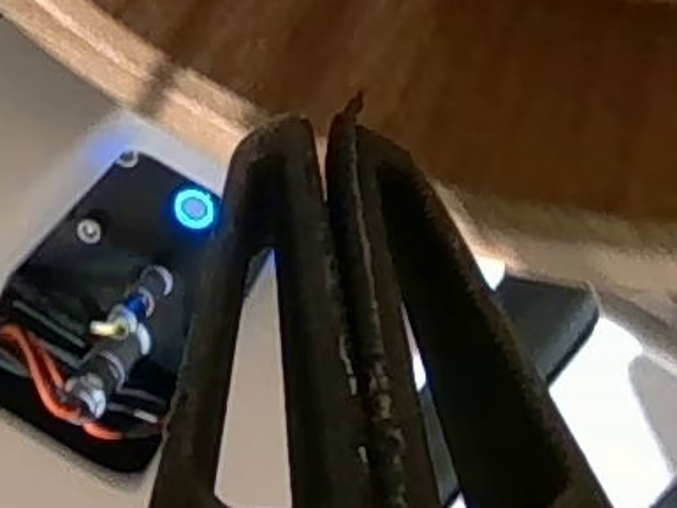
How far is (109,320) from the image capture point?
16.31 inches

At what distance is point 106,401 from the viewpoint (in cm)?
42.1

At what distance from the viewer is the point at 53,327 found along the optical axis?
0.406 m

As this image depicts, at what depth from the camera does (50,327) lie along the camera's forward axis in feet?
1.333
